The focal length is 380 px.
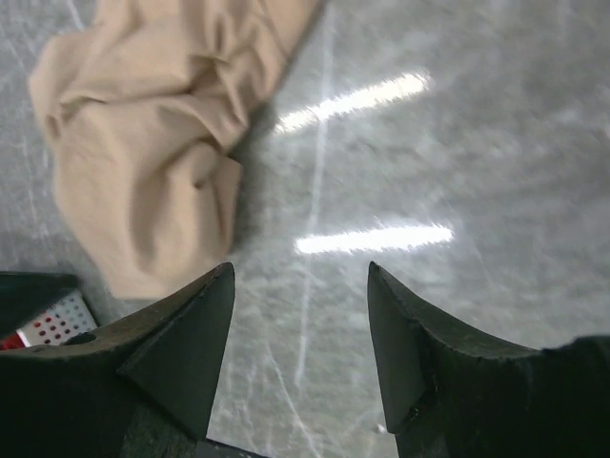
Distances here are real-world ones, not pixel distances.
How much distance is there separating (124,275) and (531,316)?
0.30m

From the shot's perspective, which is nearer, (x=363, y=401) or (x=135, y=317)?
(x=135, y=317)

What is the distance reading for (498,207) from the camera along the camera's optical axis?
21.3cm

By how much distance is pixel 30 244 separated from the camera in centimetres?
53.6

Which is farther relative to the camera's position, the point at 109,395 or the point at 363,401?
the point at 363,401

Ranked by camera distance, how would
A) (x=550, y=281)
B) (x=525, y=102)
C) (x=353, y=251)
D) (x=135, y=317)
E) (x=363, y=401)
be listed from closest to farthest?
(x=135, y=317) < (x=525, y=102) < (x=550, y=281) < (x=353, y=251) < (x=363, y=401)

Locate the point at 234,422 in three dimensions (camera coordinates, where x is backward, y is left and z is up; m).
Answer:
(-0.416, 0.087, -0.218)

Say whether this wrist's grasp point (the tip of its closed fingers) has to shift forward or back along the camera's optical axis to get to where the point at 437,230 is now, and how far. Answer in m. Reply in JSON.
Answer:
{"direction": "forward", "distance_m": 0.085}

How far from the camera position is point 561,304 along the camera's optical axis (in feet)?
0.69

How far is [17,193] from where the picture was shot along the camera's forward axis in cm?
50.6

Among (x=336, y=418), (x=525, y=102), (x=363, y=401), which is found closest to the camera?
(x=525, y=102)

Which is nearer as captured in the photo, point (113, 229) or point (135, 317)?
point (135, 317)

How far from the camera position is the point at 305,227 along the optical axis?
0.933 feet

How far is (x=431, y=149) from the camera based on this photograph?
0.22 m

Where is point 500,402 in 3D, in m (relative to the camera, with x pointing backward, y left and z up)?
(-0.049, -0.025, -0.023)

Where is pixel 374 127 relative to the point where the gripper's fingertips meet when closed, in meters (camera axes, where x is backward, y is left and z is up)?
(-0.085, -0.044, 0.081)

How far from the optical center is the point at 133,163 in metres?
0.25

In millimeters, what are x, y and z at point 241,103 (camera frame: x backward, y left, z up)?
(-259, 49, 86)

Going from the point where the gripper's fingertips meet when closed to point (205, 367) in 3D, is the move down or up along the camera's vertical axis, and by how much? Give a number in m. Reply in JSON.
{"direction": "down", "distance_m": 0.023}

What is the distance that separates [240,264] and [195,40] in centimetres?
17.9

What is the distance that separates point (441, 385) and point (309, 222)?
223 millimetres

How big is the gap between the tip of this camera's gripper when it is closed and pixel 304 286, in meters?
0.16

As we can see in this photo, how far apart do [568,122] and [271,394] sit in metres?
0.33

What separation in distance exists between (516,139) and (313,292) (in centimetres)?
17.8

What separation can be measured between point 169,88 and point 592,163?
0.840ft

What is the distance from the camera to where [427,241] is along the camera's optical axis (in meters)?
0.24

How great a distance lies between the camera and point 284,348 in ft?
1.11
